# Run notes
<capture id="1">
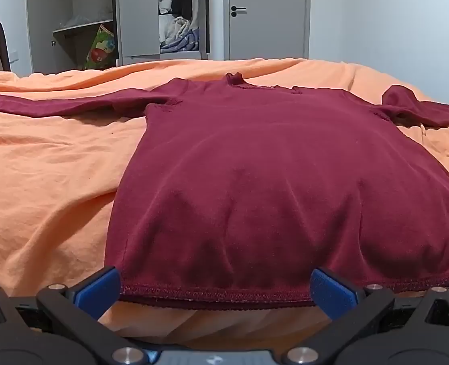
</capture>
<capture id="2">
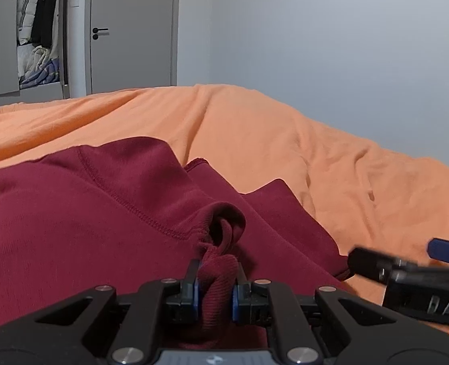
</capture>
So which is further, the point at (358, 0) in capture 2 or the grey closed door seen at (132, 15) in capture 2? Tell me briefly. the grey closed door seen at (132, 15) in capture 2
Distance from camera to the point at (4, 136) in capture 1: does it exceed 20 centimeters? yes
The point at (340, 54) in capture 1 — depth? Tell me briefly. About 300 centimeters.
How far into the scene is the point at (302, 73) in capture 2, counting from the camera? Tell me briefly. Approximately 192 centimeters.
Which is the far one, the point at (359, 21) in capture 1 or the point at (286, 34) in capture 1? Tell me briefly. Farther: the point at (286, 34) in capture 1
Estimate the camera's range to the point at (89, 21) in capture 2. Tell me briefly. 230 centimeters, roughly.
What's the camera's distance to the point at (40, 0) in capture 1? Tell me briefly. I'd estimate 225 centimeters.
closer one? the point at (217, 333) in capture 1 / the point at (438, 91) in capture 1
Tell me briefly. Pretty sure it's the point at (217, 333) in capture 1.
